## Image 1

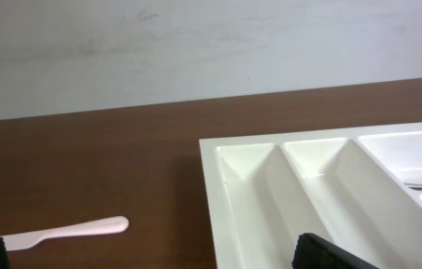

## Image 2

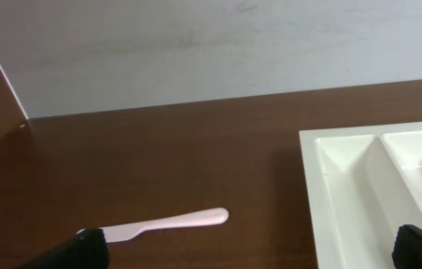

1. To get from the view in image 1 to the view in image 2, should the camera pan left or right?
left
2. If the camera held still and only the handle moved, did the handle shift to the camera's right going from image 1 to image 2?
yes
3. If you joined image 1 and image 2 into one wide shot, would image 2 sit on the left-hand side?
yes
